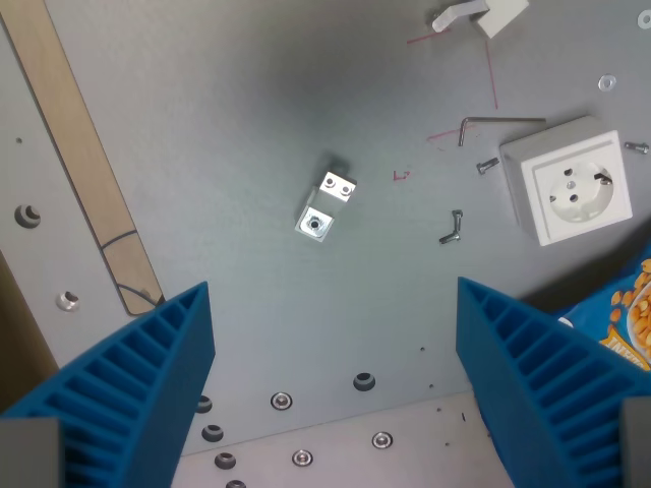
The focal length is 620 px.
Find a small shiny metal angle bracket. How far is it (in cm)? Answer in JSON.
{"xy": [326, 205], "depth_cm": 38.8}
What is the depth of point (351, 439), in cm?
47.4
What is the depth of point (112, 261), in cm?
41.1
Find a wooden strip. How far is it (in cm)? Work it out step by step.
Location: (82, 153)
Edges: (61, 161), (101, 144)
Size in pixels = √((101 − 61)² + (161 − 144)²) = 43 px
Actual size ≈ 2.7 cm
Depth = focal length × actual size ÷ size in pixels = 620 × 2.7 ÷ 43 = 38.9 cm
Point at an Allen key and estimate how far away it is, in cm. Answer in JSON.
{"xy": [500, 119], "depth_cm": 38.0}
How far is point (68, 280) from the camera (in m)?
0.415
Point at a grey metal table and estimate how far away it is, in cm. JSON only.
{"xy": [254, 122], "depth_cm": 37.7}
